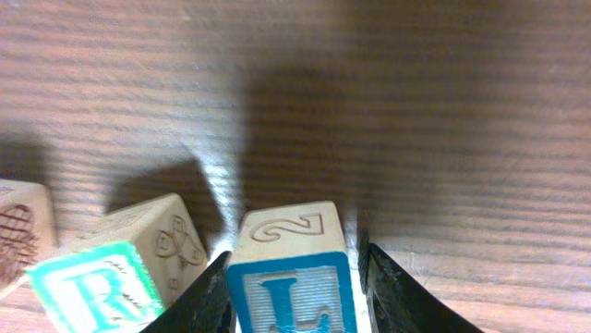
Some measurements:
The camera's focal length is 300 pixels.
Depth reading at point (299, 87)?
0.089 metres
Distance of point (530, 42) relative to point (439, 274)?
0.078 metres
Say the depth of point (530, 42).
0.084 metres
Tell me how far into the scene point (439, 274) sits, measured from the camera.
0.105 metres
Distance of point (211, 179) from camera < 0.05 metres? Return a boolean.
false
Could you estimate how far point (356, 275) is from the camera?
0.107 metres
Straight-line distance, point (211, 179) to point (111, 80)?
0.042 metres
